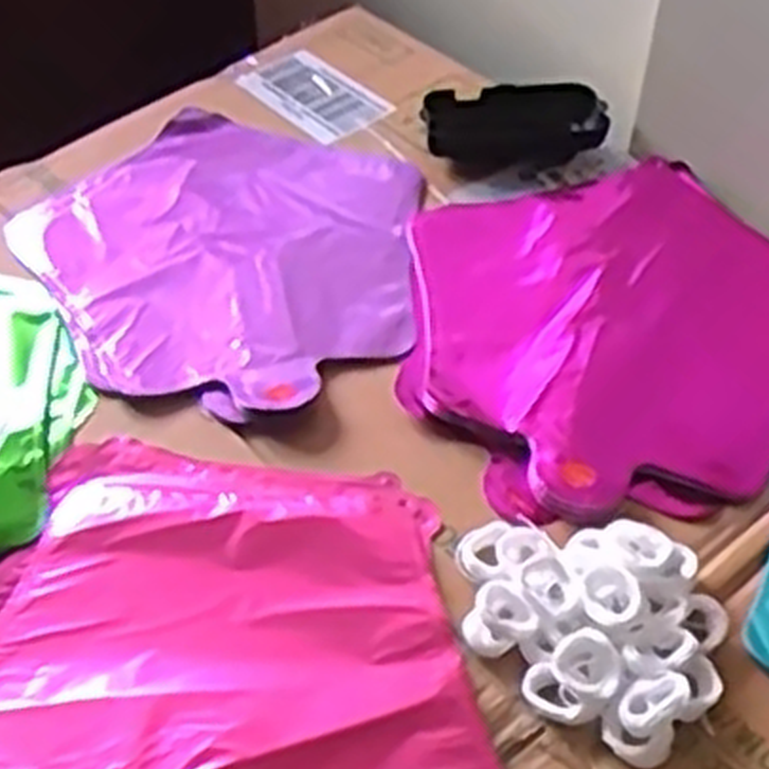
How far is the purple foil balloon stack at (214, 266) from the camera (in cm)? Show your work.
Edge pixels: (9, 248), (411, 248)
Physical size ≈ 23.0 cm
Size in pixels = 411 - 9 = 402 px
Focal length ≈ 1160 px
Distance = focal length * physical size / size in pixels = 1160 * 23.0 / 402 = 66.4 cm
